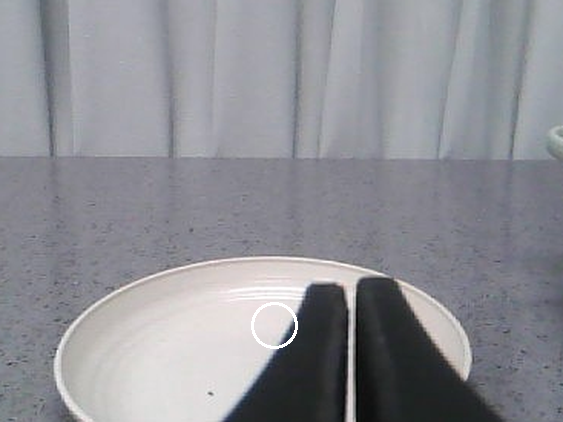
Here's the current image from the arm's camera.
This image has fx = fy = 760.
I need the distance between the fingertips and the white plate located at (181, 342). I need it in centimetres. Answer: 30.7 cm
